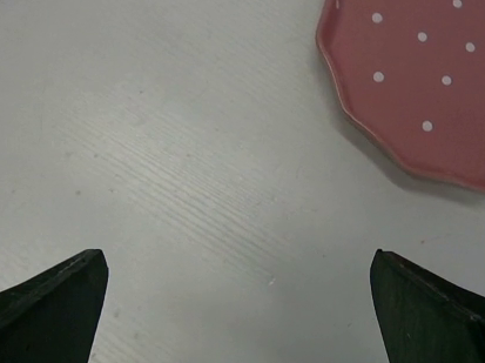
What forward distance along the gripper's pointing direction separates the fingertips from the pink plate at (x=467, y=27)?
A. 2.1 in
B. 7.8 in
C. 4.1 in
B
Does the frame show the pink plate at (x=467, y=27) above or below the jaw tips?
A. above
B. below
A
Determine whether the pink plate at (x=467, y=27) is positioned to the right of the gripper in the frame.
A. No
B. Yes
B
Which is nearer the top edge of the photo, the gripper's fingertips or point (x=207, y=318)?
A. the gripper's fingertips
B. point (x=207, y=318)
A
